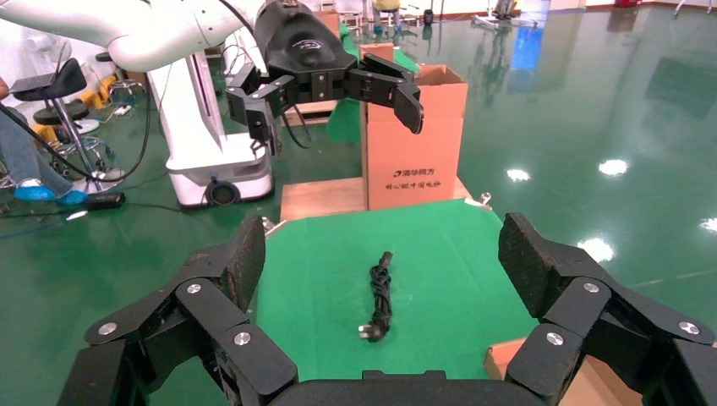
[request] closer one? the spot at pixel column 464, row 222 / the spot at pixel column 648, row 223
[reply] spot at pixel column 464, row 222
[request] Checking: how far is the spot at pixel column 464, row 222 from the spot at pixel column 277, row 176? Give it in m. Number only.
[reply] 1.84
[request] closer to camera: the spot at pixel column 423, row 48 or the spot at pixel column 656, row 132?
[reply] spot at pixel column 656, row 132
[request] What's farther from the viewpoint: the spot at pixel column 517, row 195 or the spot at pixel column 277, row 176?
[reply] spot at pixel column 277, row 176
[request] What's the 3D distance the spot at pixel column 517, row 195 to the spot at pixel column 656, row 132? Give it in m. Number only.
[reply] 1.53
[request] Does the spot at pixel column 154, row 223 fall at a range of less than 1 m from the camera?
[reply] No
[request] How much distance lies between the spot at pixel column 648, row 223 and the spot at pixel column 154, row 223, point to point? Give it in m. Number only.
[reply] 2.76
